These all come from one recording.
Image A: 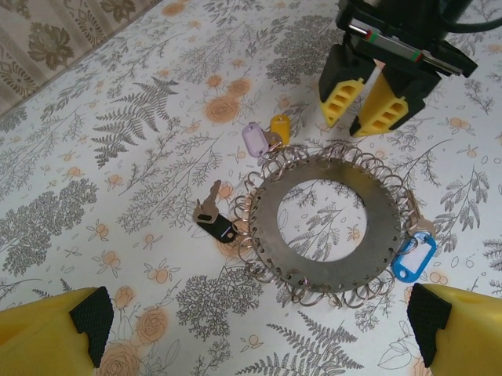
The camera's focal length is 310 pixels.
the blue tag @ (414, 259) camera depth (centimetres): 26.3
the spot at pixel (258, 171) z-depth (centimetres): 33.0
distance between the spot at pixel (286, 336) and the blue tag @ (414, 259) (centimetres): 12.8
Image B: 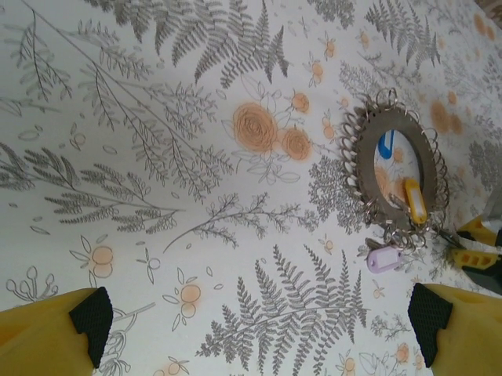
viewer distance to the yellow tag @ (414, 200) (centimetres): 32.3
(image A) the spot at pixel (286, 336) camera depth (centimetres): 24.6
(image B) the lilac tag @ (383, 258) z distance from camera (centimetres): 29.4
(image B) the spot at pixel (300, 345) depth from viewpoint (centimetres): 23.0
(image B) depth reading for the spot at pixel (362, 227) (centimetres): 28.5
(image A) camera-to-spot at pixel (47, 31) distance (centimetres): 46.1
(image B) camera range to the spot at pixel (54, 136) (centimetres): 16.7
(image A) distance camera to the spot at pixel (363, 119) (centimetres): 27.8
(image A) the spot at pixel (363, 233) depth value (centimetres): 28.1
